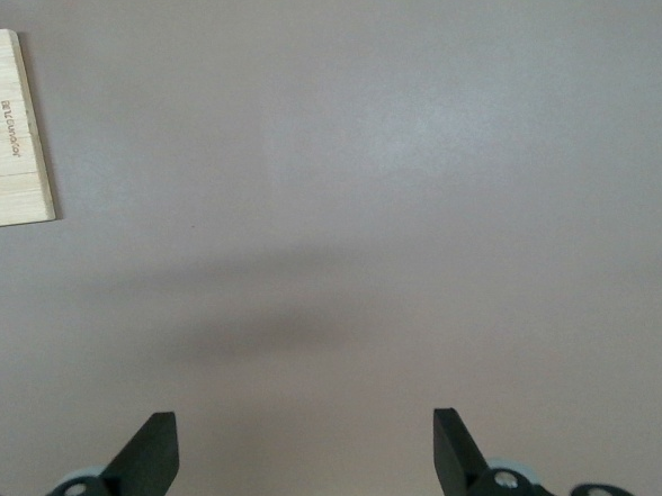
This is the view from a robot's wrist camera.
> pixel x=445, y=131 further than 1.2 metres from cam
No
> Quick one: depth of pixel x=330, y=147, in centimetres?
56.1 centimetres.
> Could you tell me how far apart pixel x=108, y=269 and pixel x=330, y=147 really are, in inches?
Just about 13.6 inches.
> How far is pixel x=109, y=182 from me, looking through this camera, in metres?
About 0.582 metres.
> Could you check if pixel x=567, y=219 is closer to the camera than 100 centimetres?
Yes
